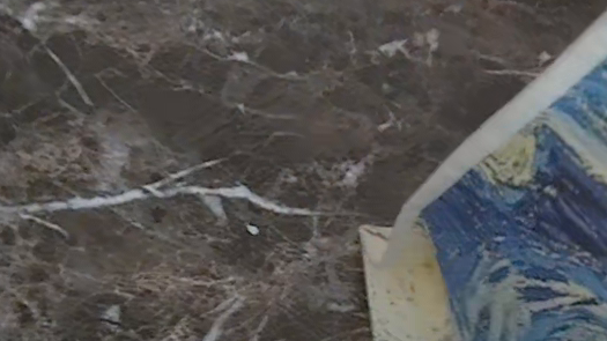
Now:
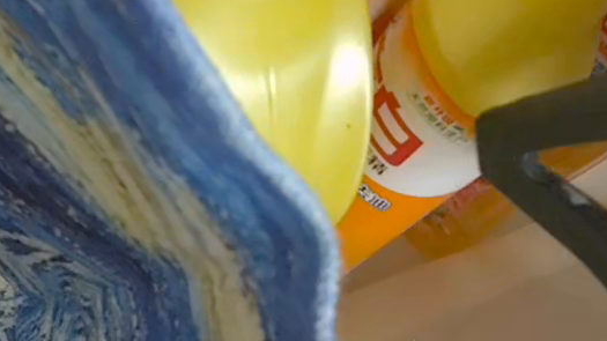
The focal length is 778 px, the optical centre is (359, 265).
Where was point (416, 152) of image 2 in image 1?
out of view
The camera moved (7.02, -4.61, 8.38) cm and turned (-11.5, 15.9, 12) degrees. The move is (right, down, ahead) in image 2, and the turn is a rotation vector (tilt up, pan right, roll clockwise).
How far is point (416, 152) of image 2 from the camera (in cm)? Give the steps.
In image 1: out of view, so can't triangulate
Depth by eye ≈ 22.8 cm
